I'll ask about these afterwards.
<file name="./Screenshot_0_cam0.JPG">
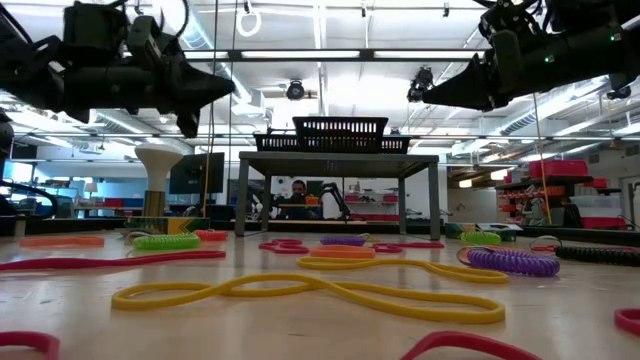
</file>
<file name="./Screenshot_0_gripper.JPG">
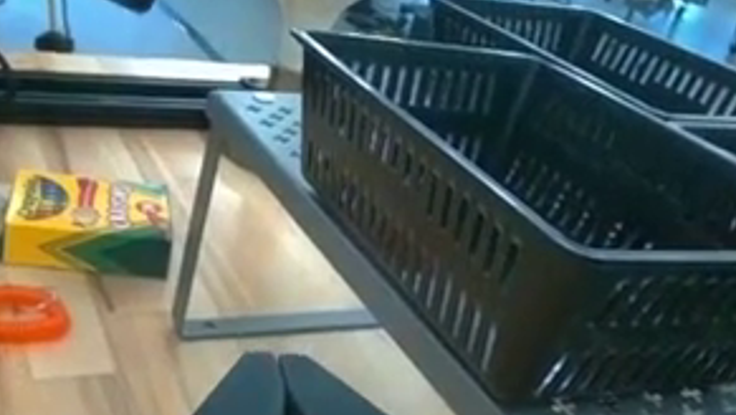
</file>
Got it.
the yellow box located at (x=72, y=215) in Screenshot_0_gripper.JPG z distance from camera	18.0 in
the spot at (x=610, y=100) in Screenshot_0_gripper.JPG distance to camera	12.2 in
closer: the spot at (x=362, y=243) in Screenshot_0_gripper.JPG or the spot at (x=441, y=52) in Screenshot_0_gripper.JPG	the spot at (x=362, y=243) in Screenshot_0_gripper.JPG
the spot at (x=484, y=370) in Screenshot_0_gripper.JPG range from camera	8.8 in
